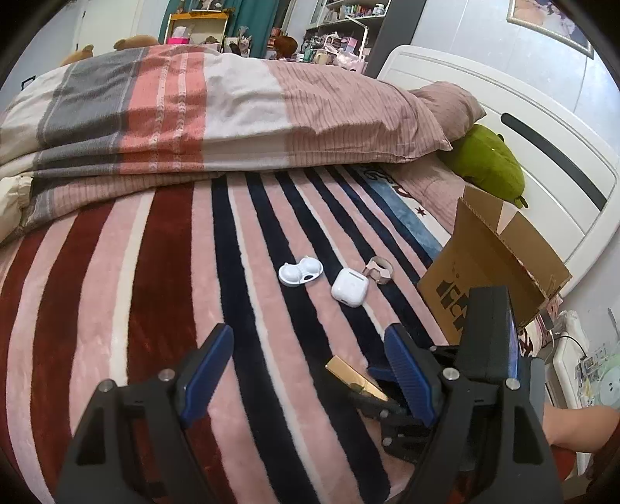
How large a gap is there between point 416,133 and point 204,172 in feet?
1.66

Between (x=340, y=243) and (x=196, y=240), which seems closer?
(x=196, y=240)

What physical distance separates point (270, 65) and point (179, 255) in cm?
50.9

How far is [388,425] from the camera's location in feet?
0.47

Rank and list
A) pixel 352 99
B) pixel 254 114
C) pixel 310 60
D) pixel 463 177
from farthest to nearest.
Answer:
pixel 310 60 → pixel 463 177 → pixel 352 99 → pixel 254 114

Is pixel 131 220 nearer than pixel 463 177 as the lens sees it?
Yes

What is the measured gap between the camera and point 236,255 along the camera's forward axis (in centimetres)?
29.5

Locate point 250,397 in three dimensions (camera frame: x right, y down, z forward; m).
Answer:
(-0.051, 0.120, 0.182)

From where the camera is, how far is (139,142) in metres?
0.28

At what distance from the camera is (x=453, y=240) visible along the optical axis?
0.27m

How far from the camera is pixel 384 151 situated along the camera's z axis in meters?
0.51

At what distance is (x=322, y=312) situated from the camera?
10.69 inches

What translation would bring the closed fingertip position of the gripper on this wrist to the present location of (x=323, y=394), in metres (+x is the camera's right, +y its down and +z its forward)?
(0.014, 0.091, 0.072)

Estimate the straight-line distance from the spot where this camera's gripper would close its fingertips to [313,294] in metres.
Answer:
0.16

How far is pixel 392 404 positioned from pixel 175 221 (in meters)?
0.35

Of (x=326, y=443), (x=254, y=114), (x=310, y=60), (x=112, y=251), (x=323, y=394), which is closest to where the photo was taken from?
(x=326, y=443)

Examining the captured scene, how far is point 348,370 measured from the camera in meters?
0.21

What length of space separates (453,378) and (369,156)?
0.53 meters

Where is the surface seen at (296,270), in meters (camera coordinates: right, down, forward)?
(-0.015, 0.010, 0.287)

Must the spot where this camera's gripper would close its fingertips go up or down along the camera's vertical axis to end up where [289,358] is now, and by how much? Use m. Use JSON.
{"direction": "down", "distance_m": 0.059}

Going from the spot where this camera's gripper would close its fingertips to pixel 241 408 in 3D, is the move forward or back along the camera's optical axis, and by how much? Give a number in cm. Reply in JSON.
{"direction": "forward", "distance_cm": 4.1}

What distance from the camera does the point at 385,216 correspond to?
470mm

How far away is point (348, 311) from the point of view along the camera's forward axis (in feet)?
0.93

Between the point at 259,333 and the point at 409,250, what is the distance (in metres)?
0.31

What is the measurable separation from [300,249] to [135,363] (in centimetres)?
25.4

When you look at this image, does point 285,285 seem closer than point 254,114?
Yes

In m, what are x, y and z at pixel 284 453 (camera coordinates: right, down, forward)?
(-0.021, 0.161, 0.152)
